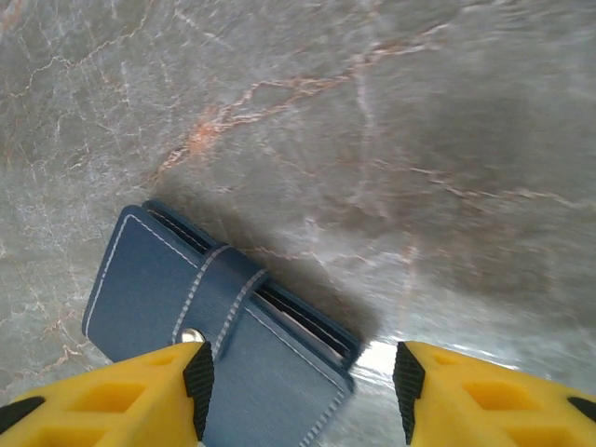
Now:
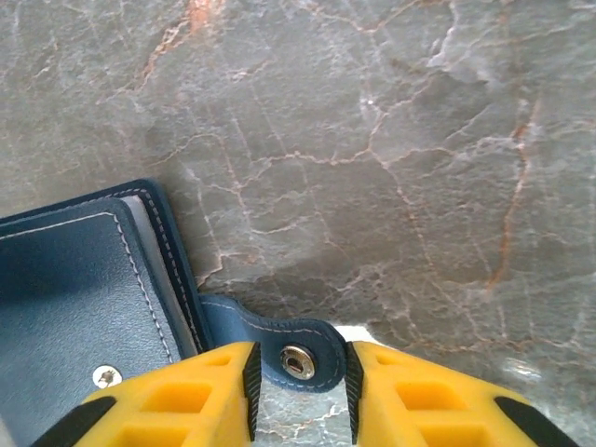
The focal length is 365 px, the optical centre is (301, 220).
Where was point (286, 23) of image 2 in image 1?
[255, 161]
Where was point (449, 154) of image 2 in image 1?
[362, 260]
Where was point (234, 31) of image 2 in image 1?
[219, 160]
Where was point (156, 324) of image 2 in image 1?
hidden
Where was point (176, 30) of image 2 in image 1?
[179, 153]
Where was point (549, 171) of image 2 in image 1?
[424, 278]
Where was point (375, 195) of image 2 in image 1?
[316, 282]
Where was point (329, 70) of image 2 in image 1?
[284, 196]
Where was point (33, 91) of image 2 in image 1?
[67, 178]
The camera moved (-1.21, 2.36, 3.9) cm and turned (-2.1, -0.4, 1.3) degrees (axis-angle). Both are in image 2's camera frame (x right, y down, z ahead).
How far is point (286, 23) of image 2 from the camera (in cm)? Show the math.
Same point in image 1: (255, 161)
Lens distortion: small
With the camera's turn undone = (255, 161) rotated by (2.1, 0.4, -1.3) degrees = (256, 148)
Disparity in y = 148 - 23 = 125 px
Pixels from centre = 148 - 220 = -72 px
Depth = (focal length * move down - pixels from centre * move ahead) / disparity = (365 * 2.36 - (-72) * 3.9) / 125 = (861.4 - (-280.8)) / 125 = 1142.2 / 125 = 9.1 cm
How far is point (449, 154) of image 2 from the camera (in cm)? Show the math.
Same point in image 1: (362, 260)
Lens distortion: small
With the camera's turn undone = (362, 260) rotated by (2.1, 0.4, -1.3) degrees = (365, 245)
Disparity in y = 245 - 154 = 91 px
Pixels from centre = 245 - 220 = 25 px
Depth = (focal length * move down - pixels from centre * move ahead) / disparity = (365 * 2.36 - 25 * 3.9) / 91 = (861.4 - 97.5) / 91 = 763.9 / 91 = 8.4 cm
